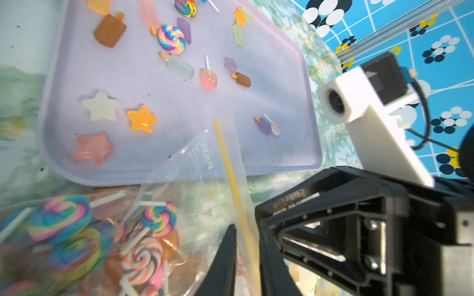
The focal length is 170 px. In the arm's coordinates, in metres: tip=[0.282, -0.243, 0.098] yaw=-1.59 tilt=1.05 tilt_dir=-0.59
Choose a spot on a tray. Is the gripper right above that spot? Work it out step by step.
Tray: at (127, 71)
Spot straight below the gripper: (180, 221)
Offset right in the image ≈ -0.068 m
Offset up in the image ≈ 0.119 m
Image right, in the arm's axes = (cos(yaw), sin(yaw)) = (cos(-1.59), sin(-1.59)) = (-0.019, -1.000)
Image up, in the arm's axes = (-sin(yaw), cos(yaw)) = (1.000, -0.019)
Move = offset right × image right + offset up × image up = -0.068 × (-0.019, -1.000) + 0.119 × (1.000, -0.019) = (0.120, 0.066) m
Goal = tip + move = (0.282, -0.243) + (0.120, 0.066) = (0.402, -0.177) m
Length of the move = √(0.120² + 0.066²) = 0.137 m
Lined up (within 0.02 m)? 0.137 ≥ 0.02, so no
